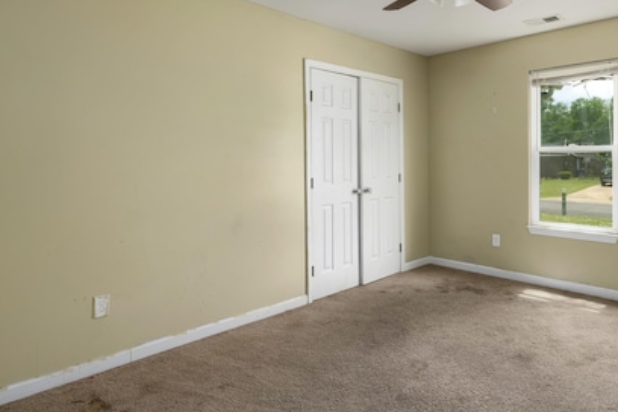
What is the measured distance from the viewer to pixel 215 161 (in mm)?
3348

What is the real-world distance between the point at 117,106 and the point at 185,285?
4.14ft

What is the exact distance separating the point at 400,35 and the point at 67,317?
3.46m

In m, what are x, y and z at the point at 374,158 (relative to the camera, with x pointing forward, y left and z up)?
(4.44, -0.70, 0.50)

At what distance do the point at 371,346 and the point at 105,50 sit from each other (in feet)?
8.27

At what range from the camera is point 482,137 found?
14.5 feet

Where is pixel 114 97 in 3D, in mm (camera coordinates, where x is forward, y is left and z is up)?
(2872, 1169, 678)

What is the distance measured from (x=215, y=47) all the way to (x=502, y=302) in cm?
313

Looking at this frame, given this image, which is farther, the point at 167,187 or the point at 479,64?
the point at 479,64

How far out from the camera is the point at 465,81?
452 centimetres

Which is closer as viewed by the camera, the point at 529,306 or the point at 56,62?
the point at 56,62

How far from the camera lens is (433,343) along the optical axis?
2.96 m

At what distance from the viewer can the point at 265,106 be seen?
359cm

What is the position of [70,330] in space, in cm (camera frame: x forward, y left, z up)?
(280, 133, -70)

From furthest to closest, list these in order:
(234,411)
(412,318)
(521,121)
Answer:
1. (521,121)
2. (412,318)
3. (234,411)

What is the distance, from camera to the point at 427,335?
3.09 m

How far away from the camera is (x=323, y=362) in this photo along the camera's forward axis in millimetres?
2807

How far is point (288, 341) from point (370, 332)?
0.59 m

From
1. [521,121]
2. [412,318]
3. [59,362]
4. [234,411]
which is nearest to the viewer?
[234,411]

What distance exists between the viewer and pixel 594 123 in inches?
143

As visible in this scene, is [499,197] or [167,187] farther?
[499,197]

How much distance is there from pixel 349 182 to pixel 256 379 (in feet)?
6.91

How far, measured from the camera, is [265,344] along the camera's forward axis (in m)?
3.15
